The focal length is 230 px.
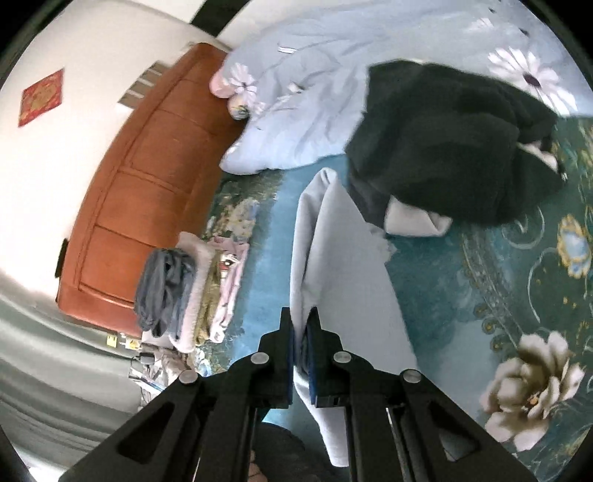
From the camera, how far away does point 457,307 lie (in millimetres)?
245

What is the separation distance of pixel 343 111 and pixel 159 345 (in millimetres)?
1078

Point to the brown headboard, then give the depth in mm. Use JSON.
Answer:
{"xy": [148, 178], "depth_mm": 835}

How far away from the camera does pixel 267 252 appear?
59.6 centimetres

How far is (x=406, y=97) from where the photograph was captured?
0.29 meters

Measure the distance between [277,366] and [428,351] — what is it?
0.888ft

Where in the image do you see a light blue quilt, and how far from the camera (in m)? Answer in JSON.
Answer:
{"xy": [319, 96], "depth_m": 0.499}

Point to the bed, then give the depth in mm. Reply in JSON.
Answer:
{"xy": [463, 267], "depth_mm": 257}

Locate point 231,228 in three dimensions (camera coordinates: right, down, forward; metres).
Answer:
(-0.230, -0.086, 0.799)

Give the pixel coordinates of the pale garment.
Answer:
(344, 267)

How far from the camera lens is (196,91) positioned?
94.0 cm

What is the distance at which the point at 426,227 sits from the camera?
0.28 metres

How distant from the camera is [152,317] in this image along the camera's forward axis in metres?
0.51

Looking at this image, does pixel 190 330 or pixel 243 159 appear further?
pixel 243 159

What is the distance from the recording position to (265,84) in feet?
2.37

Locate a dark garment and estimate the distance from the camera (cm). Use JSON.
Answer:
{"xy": [449, 148], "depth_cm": 24.7}

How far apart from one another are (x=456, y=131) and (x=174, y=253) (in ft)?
2.09

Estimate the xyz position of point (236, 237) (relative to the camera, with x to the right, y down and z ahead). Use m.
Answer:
(-0.195, -0.051, 0.748)

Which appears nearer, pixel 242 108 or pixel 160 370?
pixel 160 370

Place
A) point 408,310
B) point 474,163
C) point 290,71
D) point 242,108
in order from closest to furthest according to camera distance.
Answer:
point 474,163
point 408,310
point 290,71
point 242,108

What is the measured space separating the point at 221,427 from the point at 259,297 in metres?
0.52

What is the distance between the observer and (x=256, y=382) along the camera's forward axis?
7.4 cm
